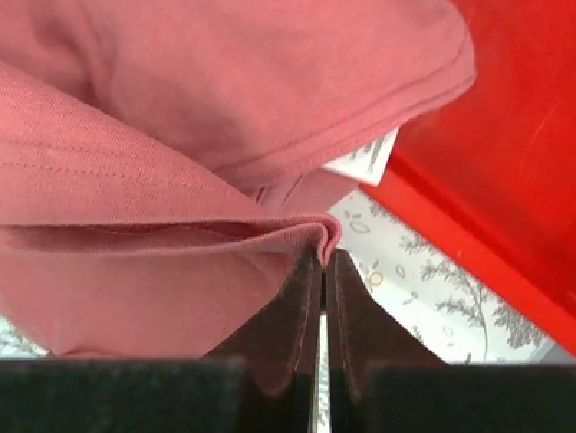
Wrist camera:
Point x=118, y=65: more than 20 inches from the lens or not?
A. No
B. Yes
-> A. No
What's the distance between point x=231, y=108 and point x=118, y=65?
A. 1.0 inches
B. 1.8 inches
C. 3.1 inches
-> B. 1.8 inches
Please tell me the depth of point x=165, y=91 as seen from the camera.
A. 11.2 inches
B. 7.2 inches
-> B. 7.2 inches
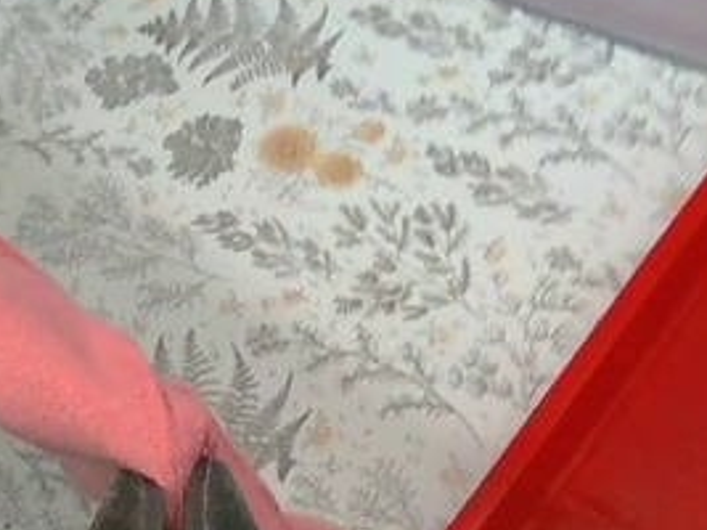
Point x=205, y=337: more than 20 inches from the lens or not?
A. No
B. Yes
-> B. Yes
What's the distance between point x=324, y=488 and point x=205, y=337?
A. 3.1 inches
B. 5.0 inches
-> B. 5.0 inches
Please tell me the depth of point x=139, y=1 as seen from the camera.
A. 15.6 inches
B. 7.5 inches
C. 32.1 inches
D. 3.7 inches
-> C. 32.1 inches
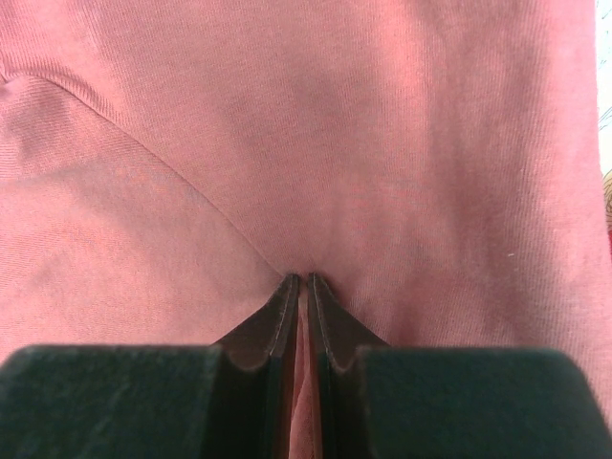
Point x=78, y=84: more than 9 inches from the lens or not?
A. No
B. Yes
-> A. No
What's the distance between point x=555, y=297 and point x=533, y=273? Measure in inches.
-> 0.3 inches
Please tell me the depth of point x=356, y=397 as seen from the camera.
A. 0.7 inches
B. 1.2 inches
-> B. 1.2 inches
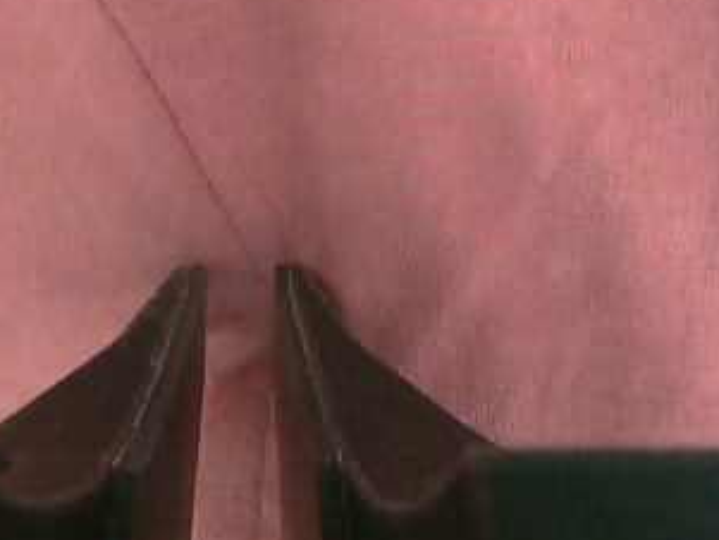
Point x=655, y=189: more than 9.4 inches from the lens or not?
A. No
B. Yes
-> A. No
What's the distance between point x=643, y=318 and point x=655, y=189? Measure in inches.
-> 0.8 inches
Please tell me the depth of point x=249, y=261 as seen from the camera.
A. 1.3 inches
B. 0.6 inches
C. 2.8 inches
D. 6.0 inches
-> D. 6.0 inches
